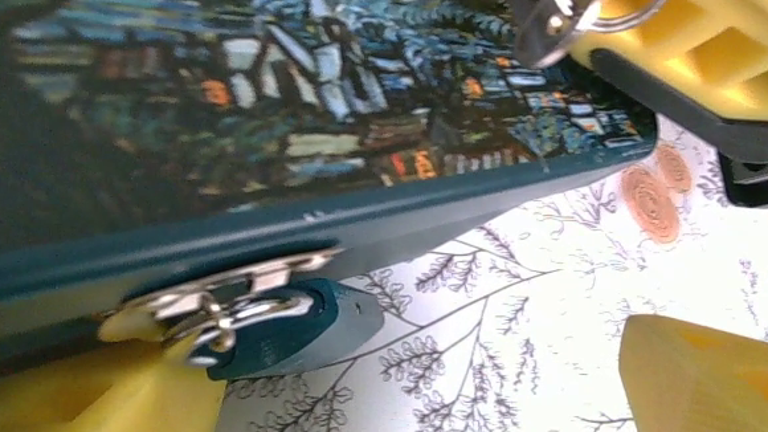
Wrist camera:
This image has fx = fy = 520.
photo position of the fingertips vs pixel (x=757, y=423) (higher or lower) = higher
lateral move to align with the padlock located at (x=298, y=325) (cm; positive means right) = -2
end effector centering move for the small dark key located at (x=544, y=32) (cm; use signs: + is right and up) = (2, 6)
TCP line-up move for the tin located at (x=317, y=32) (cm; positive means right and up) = (-1, 6)
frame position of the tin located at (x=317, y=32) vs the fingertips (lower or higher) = higher
